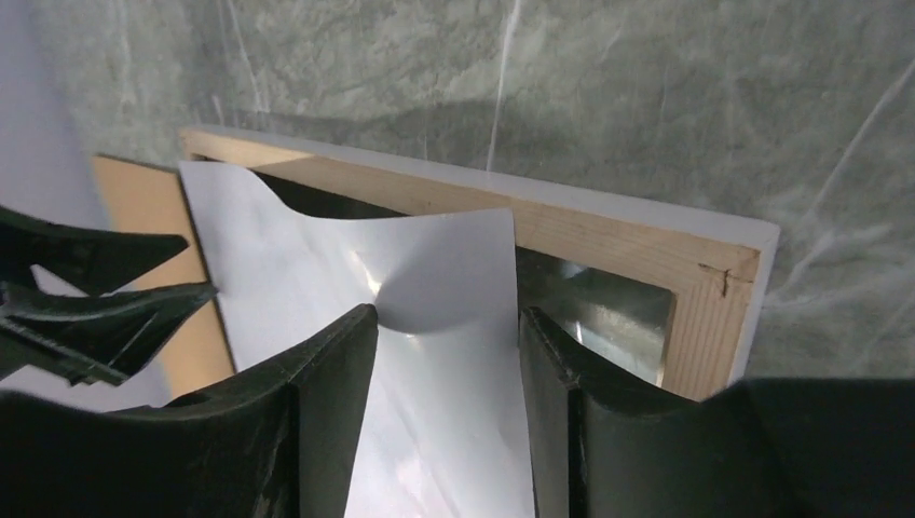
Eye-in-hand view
**Question:** Is the white sheet at 465,431 positioned less than 30 mm from the arm's fingertips?
**Answer:** Nope

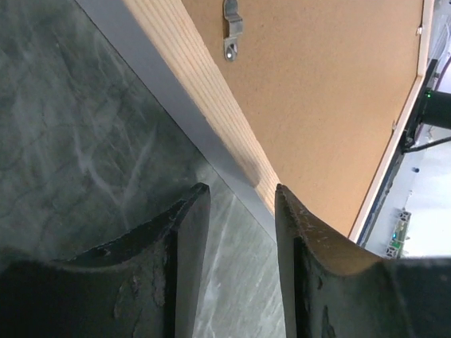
**Question:** Is the plain brown fibreboard backing board at 319,75 positioned less than 46 mm from the arm's fingertips?
**Answer:** Nope

